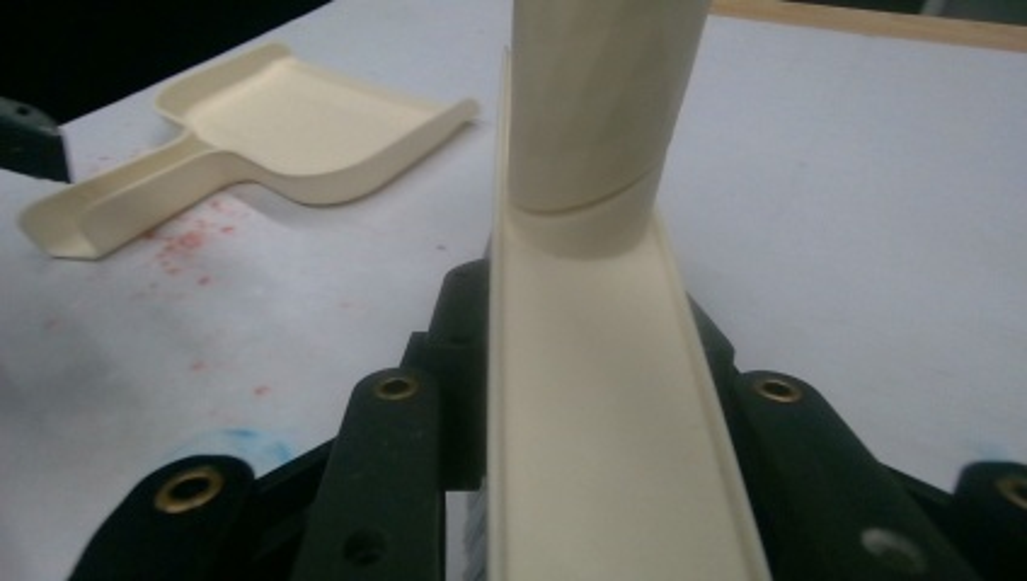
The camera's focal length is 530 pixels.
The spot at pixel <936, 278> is 0.0 inches above the tabletop.
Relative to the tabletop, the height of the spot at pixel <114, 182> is 0.8 inches.
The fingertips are 2.1 inches off the tabletop.
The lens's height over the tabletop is 5.5 inches.
